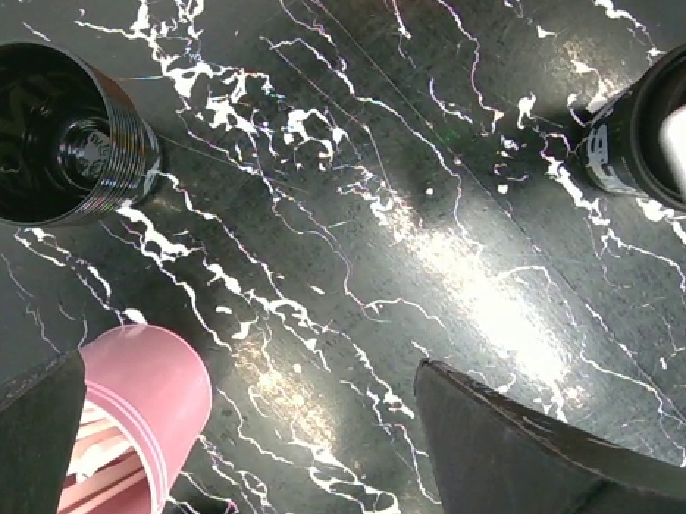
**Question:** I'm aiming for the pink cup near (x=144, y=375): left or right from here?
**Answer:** From what I can see, left.

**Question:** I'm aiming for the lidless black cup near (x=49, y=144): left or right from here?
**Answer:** From what I can see, left.

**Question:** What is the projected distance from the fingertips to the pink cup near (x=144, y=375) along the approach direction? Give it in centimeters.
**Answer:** 9.9 cm forward.

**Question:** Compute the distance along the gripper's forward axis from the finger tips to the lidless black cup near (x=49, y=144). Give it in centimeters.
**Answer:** The lidless black cup near (x=49, y=144): 22.0 cm.

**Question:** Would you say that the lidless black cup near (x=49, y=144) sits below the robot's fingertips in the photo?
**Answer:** No.

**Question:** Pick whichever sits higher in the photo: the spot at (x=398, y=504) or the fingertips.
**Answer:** In the photo, the fingertips appear higher than the spot at (x=398, y=504).

